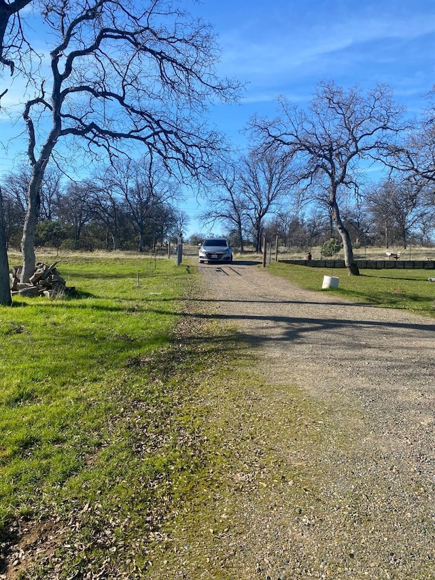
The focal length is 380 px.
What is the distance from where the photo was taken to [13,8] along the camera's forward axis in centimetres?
831

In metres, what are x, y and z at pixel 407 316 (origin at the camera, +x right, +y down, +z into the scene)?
(4.60, 0.64, 9.12)

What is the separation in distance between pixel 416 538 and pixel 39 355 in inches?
187

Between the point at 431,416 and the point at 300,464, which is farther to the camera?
the point at 431,416

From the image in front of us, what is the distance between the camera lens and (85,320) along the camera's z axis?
7.34m

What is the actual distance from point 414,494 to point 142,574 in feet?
6.03

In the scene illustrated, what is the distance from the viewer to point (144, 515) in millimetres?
2430

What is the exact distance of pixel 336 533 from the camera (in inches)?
87.8

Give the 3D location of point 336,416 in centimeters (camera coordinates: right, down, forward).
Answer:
(119, 126, 375)

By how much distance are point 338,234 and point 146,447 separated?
237ft

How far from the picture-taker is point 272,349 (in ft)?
19.9

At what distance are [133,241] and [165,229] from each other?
6044 millimetres

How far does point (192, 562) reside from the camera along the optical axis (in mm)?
2062

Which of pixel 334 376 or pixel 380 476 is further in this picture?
pixel 334 376

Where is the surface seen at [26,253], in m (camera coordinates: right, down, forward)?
(-5.38, -1.03, 10.60)

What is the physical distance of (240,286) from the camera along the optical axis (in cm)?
1426

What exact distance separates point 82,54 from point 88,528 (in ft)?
39.5

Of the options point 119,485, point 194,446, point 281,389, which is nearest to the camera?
point 119,485

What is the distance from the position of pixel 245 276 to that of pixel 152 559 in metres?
16.7

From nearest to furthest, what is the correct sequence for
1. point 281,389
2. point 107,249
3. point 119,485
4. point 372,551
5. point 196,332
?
1. point 372,551
2. point 119,485
3. point 281,389
4. point 196,332
5. point 107,249

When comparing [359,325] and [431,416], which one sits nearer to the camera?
[431,416]

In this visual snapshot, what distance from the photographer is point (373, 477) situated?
2.76m

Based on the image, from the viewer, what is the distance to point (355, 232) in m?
70.9
